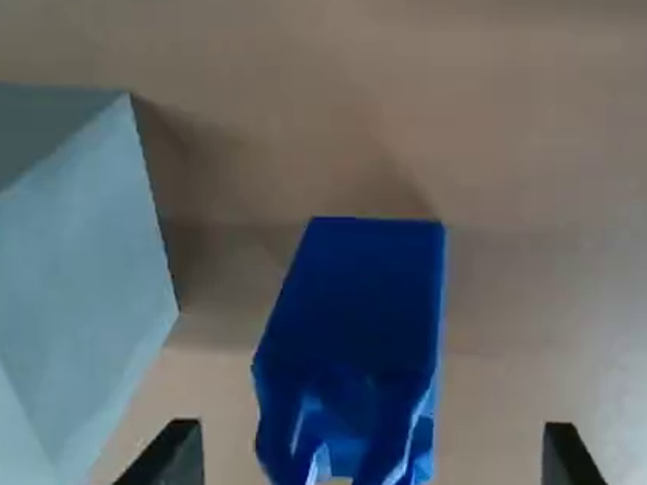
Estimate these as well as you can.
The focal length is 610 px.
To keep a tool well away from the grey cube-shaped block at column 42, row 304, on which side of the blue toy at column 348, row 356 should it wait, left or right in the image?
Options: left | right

right

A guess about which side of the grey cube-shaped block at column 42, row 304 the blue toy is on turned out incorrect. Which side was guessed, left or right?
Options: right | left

left

